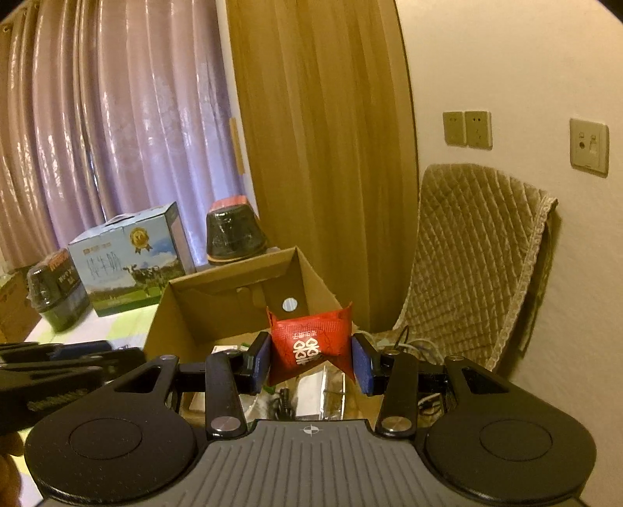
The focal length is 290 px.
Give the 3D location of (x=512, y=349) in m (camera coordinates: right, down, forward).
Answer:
(0.492, 0.193, 0.566)

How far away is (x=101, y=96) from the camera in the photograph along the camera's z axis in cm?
104.6

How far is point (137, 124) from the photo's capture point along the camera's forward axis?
1.20 meters

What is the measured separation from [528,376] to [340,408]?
1.848 feet

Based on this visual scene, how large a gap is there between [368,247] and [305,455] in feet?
2.81

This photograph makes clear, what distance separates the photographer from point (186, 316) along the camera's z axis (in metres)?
0.43

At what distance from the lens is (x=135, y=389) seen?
0.232 feet

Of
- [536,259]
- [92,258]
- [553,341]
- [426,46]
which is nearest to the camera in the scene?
[536,259]

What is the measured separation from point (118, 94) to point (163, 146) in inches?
16.89

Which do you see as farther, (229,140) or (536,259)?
(229,140)

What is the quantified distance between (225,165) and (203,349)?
1.16 m

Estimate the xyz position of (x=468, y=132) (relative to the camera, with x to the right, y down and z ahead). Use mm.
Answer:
(376, -325, 562)

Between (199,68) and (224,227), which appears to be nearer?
(224,227)

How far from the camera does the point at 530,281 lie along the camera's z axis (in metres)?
0.47

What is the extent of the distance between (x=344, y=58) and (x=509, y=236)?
0.60m

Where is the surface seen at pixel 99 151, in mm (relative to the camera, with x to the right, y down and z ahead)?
(-1113, -628, 1158)

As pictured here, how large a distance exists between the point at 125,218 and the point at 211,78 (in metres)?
1.04

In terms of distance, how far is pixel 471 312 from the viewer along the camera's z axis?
0.61 metres

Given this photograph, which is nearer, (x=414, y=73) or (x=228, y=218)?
(x=228, y=218)

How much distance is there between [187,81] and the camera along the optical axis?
3.807 feet

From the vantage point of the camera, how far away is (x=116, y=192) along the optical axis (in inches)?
50.59

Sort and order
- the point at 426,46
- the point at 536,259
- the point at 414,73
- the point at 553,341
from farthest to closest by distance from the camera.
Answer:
the point at 414,73 → the point at 426,46 → the point at 553,341 → the point at 536,259

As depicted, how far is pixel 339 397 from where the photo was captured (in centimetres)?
28.7
